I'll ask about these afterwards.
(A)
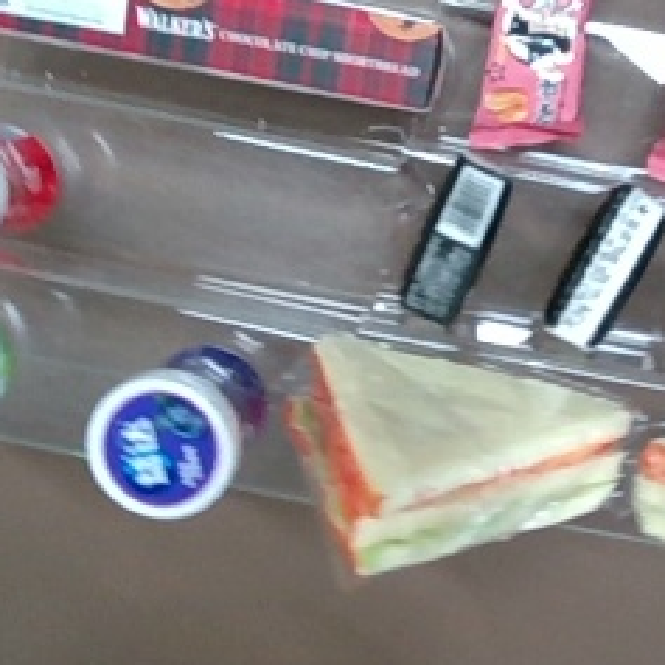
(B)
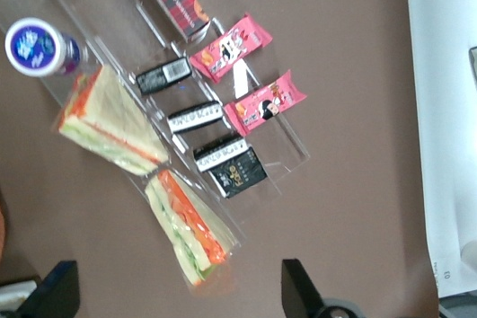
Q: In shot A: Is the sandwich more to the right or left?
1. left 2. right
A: 2
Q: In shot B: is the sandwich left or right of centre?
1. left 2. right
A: 1
